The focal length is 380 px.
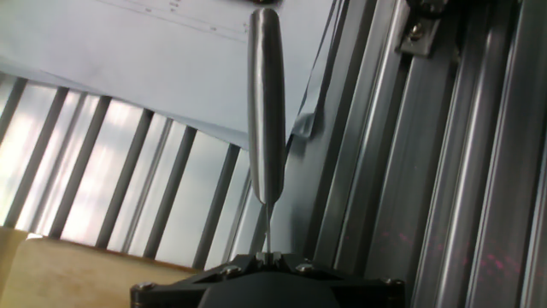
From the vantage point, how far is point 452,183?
302mm

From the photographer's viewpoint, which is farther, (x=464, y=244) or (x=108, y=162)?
(x=108, y=162)

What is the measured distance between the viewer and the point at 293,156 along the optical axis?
31.3 cm

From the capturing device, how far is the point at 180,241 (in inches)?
11.96

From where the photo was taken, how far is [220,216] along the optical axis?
1.008ft

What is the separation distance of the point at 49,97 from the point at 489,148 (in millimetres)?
368

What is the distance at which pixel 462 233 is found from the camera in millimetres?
294

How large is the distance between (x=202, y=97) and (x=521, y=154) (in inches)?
10.15

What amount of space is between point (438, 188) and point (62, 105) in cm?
31.8

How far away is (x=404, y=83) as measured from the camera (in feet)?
1.053

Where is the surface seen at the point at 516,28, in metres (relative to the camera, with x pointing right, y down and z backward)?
(0.200, -0.101, -0.323)

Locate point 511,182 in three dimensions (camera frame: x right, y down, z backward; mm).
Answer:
(182, 25, -299)

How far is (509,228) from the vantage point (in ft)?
0.961

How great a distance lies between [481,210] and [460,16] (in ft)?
0.528

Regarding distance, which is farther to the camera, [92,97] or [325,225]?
[92,97]

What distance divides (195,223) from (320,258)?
0.333ft

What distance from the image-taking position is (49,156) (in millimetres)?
325

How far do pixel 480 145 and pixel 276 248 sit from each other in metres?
0.180

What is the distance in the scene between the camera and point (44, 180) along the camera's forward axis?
0.321m

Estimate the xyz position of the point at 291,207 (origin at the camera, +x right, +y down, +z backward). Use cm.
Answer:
(1.2, 4.5, -30.5)

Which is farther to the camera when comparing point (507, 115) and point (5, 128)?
point (5, 128)
